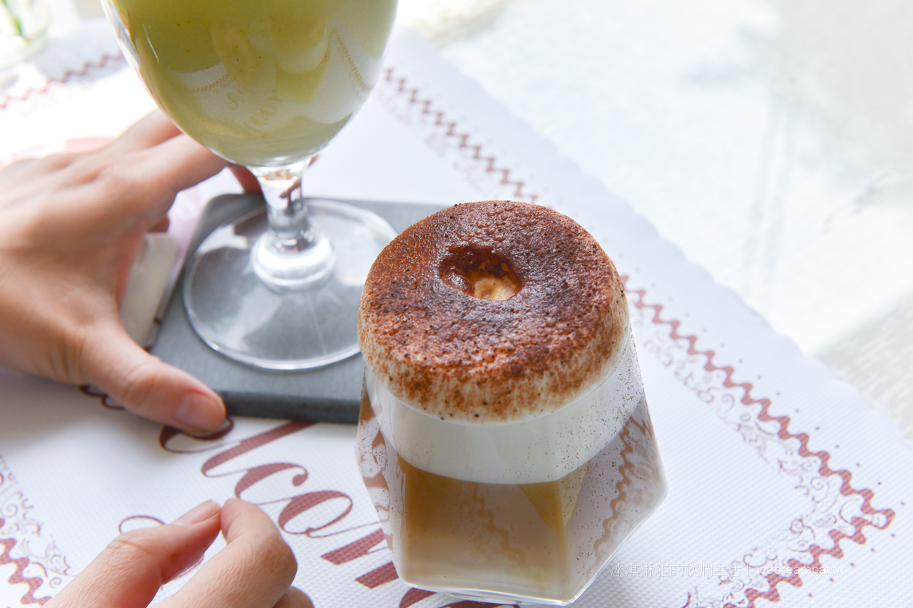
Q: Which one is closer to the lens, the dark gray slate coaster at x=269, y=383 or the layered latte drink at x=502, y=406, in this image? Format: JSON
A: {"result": "layered latte drink"}
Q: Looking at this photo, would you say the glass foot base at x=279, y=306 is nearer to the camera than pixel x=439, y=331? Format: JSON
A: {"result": false}
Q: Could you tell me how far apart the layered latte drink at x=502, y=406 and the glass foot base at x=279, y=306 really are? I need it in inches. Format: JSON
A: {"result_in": 6.0}
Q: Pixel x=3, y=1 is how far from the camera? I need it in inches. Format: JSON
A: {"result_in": 19.5}
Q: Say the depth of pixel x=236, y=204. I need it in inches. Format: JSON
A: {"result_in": 16.5}
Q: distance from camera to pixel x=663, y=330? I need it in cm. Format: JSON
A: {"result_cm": 36.3}
